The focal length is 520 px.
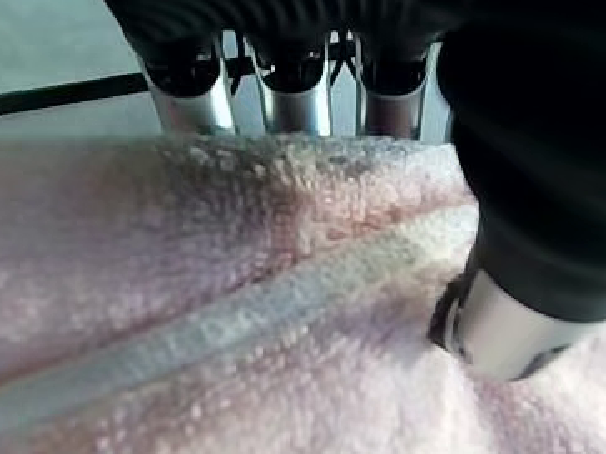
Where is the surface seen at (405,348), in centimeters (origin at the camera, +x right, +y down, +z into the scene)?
(2.8, 3.3, 13.8)

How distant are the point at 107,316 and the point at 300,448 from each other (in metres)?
0.061

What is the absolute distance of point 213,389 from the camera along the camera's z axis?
13.6cm

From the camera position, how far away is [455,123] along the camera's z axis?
0.074 meters

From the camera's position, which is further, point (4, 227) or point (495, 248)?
point (4, 227)

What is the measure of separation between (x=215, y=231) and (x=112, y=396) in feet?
0.161

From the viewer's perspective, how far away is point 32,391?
13.3cm

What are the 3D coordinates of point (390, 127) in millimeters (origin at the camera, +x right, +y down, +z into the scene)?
(23, -26, 137)

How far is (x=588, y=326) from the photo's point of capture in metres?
0.080

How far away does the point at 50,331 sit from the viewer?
138 millimetres

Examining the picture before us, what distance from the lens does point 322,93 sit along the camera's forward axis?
0.140 m

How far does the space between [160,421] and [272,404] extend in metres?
0.028

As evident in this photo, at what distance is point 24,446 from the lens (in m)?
0.128

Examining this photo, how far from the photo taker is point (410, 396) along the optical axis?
5.41 inches

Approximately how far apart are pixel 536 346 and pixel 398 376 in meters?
0.053

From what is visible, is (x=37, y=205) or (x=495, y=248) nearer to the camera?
(x=495, y=248)

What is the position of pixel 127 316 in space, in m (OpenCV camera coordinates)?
(-0.046, 0.024, 0.141)

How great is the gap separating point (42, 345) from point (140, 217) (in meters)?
0.041

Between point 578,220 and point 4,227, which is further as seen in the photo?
point 4,227

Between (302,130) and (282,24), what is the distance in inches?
2.33

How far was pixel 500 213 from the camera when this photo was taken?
0.070 meters
